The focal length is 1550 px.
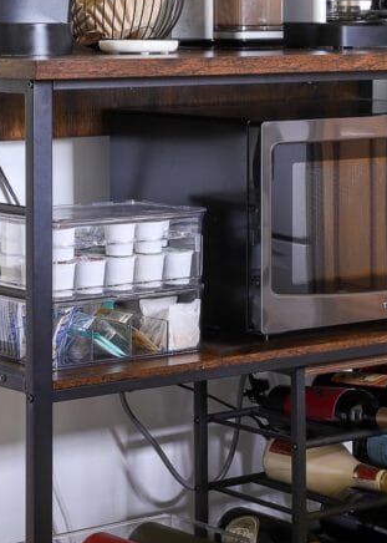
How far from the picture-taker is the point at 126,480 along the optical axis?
278 cm

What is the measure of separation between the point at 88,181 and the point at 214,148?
0.37 m

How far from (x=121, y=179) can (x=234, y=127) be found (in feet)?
1.16

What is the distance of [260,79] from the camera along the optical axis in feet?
7.14

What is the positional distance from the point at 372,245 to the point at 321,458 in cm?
37

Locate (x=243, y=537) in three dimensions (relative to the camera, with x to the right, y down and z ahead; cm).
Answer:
(8, 43, 255)

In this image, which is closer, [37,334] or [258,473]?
[37,334]

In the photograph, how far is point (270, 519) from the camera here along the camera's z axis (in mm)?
2599

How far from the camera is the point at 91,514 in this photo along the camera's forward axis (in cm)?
274

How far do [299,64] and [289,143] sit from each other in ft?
0.47

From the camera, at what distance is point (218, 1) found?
2525mm

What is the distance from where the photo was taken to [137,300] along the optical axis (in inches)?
88.7

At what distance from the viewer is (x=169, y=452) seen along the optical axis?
9.30ft

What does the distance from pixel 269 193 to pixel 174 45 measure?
27 centimetres

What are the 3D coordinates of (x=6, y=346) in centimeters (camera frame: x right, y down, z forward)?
(-27, 11, 223)

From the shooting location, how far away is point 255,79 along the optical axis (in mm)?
2179

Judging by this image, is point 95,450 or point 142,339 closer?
point 142,339

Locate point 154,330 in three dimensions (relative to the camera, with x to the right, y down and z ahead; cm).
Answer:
(-6, 9, 225)

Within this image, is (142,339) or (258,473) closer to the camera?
(142,339)

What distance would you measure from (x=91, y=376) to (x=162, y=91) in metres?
0.73

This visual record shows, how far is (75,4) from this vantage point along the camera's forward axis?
2.40m
